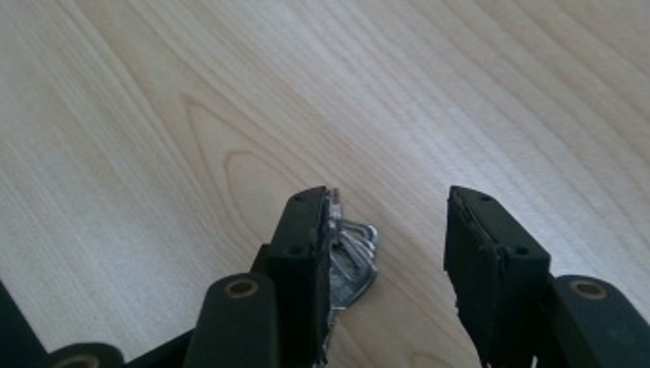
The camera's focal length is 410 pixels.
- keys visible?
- Yep.
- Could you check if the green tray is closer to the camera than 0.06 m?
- I can't spot any green tray.
